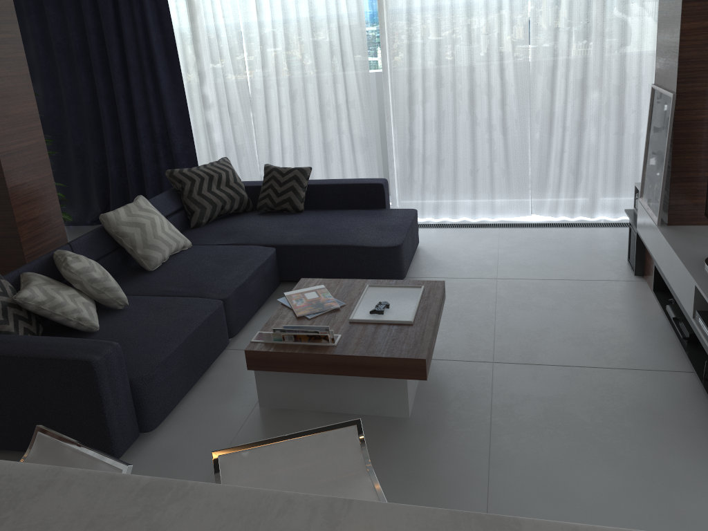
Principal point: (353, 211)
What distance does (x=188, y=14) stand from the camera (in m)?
5.32

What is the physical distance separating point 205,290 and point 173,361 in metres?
0.68

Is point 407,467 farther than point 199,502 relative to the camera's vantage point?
Yes

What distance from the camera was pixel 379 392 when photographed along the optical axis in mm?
2671

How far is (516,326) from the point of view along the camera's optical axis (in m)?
3.39

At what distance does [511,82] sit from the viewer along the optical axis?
192 inches

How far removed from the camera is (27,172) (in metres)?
4.45

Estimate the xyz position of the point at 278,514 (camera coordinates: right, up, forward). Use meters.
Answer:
(-0.15, -0.59, 1.18)

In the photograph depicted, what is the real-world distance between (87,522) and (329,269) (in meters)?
2.93

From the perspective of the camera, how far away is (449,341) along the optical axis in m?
3.29

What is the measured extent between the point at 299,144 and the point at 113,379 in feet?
10.8

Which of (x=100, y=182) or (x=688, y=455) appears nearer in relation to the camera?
(x=688, y=455)

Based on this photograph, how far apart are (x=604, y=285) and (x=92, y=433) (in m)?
2.97

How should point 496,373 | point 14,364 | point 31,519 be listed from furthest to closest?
point 496,373
point 14,364
point 31,519

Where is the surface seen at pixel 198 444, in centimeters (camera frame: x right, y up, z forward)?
(-67, -100, 262)

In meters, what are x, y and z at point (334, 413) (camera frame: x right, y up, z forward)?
(-0.09, -0.91, 2.75)

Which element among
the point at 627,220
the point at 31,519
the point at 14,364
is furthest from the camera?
the point at 627,220

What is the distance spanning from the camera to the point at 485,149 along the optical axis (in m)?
5.08

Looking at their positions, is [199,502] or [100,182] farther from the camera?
[100,182]

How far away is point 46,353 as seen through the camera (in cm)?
246

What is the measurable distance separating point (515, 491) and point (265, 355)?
1.14 metres

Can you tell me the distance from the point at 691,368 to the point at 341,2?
3.68 m

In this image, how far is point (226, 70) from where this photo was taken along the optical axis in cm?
542
